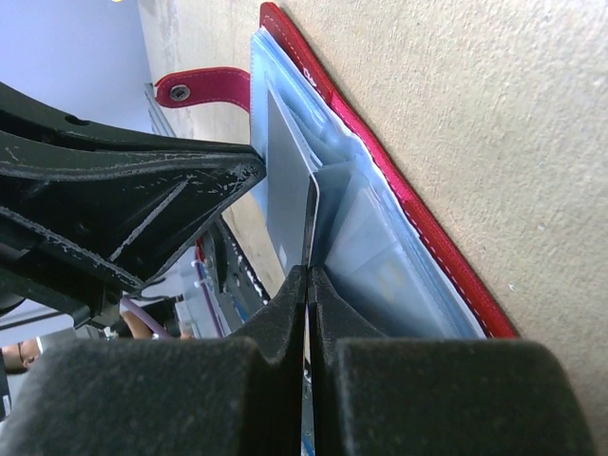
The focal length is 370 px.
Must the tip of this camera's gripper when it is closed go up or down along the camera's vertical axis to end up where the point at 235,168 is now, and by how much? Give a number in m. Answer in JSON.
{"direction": "up", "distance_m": 0.045}

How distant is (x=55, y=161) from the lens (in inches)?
5.20

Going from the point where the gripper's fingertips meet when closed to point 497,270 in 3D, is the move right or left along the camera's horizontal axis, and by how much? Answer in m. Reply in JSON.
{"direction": "right", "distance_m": 0.043}

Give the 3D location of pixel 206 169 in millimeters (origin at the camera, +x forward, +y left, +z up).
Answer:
(162, 45, 28)

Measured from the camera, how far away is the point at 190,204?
170 mm

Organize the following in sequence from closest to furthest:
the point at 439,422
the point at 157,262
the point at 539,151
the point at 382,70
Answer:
the point at 439,422
the point at 539,151
the point at 382,70
the point at 157,262

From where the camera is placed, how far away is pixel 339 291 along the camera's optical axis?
13.9 centimetres

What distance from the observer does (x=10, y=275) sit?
13.8 centimetres

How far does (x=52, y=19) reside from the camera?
0.477 metres

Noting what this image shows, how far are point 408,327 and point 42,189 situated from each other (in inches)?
5.47

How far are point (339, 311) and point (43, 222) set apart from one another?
0.120 m

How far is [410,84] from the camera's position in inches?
3.66

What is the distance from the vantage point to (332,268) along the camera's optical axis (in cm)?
14.0

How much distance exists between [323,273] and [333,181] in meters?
0.033

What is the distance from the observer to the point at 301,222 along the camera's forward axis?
0.149 metres

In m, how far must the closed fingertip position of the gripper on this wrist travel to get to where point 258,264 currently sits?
0.117

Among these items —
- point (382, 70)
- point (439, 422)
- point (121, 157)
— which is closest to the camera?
point (439, 422)

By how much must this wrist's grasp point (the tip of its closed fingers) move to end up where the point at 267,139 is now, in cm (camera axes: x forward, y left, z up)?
(1.1, 1.7, 5.6)

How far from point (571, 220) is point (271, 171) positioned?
0.400ft

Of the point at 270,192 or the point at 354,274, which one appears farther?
the point at 270,192

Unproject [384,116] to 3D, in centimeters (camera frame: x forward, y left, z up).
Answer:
(10.5, -2.1, 3.3)

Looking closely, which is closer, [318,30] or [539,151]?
[539,151]

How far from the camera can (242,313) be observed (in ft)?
1.085

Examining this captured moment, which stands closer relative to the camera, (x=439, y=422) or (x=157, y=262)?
(x=439, y=422)

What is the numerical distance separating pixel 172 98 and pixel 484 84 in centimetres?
14.2

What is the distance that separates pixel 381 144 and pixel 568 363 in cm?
7.0

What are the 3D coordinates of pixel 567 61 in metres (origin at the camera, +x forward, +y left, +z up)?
(0.061, -0.042, 0.028)
